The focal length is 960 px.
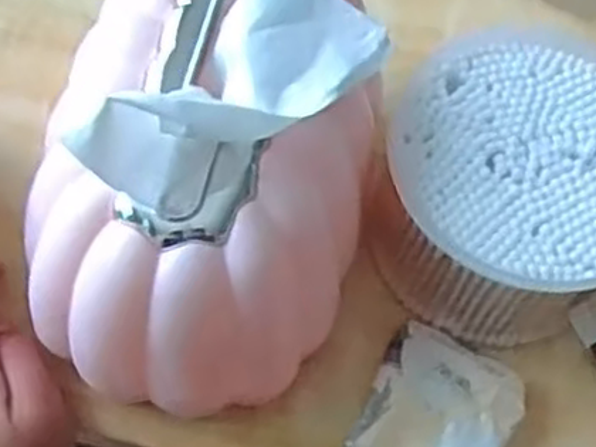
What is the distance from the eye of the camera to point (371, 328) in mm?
440

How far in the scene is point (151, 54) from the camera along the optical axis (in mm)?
365

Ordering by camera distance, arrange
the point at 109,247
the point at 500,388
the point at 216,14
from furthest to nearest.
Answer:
the point at 500,388 → the point at 216,14 → the point at 109,247

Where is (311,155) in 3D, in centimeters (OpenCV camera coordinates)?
(0.5, -2.5, 35.9)

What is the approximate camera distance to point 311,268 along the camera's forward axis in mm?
360

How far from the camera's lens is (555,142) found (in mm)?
407

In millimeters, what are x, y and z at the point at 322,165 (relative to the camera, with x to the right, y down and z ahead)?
(9, -22, 364)

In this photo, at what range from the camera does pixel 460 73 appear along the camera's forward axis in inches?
16.39

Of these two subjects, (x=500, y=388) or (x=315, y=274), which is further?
(x=500, y=388)

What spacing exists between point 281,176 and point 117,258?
0.07 meters

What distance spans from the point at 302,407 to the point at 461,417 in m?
0.07

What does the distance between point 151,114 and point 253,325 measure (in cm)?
8.6

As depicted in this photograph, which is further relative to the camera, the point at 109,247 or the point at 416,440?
the point at 416,440

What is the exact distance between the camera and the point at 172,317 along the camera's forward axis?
1.104 ft

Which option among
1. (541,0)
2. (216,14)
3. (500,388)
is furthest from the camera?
(541,0)

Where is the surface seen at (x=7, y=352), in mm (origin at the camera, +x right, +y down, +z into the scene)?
(-122, 54, 399)

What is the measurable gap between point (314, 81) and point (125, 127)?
7.4 centimetres

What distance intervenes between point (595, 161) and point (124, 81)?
19.5cm

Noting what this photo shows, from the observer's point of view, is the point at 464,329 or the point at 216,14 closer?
the point at 216,14

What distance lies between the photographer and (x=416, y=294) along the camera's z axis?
1.440 feet

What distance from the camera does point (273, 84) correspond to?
13.63 inches

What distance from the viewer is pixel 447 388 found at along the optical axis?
16.17 inches

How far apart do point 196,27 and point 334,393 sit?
0.558 feet
